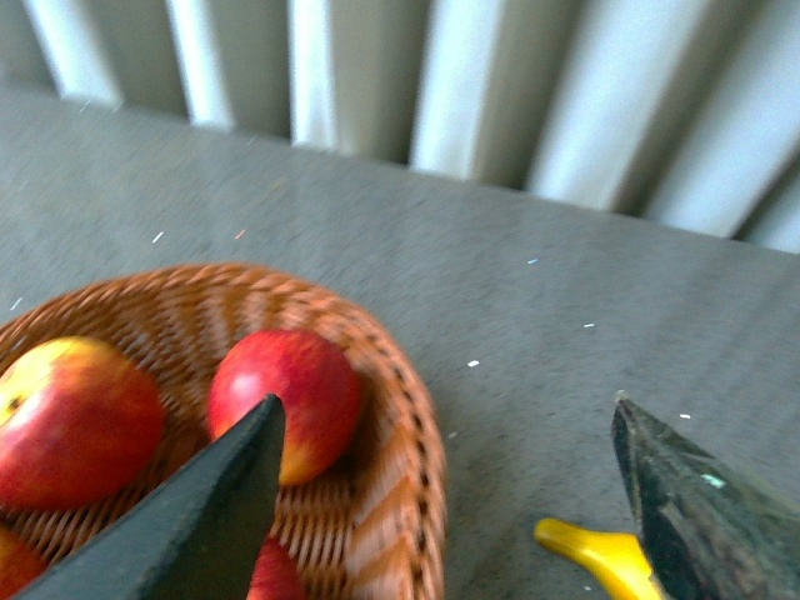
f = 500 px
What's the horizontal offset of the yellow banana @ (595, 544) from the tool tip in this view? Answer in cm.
right 9.4

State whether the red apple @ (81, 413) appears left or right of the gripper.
left

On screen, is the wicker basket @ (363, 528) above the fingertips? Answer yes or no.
no

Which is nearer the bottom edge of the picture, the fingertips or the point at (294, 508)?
the point at (294, 508)

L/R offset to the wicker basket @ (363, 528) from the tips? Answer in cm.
left 2.6

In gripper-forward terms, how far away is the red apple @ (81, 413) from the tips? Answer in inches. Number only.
3.0

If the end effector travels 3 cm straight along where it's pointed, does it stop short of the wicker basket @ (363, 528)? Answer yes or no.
yes

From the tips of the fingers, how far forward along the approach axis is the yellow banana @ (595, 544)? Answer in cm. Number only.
8.4

